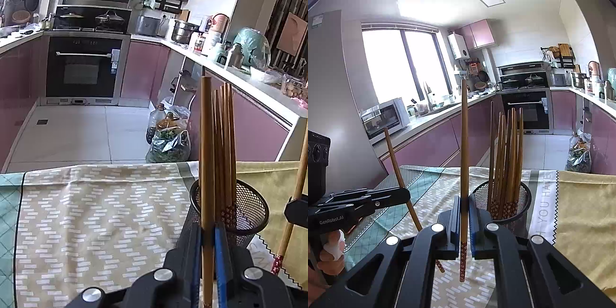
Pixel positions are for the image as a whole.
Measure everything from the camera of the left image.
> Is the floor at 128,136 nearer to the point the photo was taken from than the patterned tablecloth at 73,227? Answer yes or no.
no
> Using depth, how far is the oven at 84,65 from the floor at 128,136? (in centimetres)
They're about 92.6 cm apart.
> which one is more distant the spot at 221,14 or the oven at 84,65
The oven at 84,65 is the farther one.
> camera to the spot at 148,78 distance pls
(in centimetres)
245.5 cm.
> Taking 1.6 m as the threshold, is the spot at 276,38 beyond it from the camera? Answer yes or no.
yes
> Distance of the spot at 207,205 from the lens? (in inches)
Close to 4.6 in.
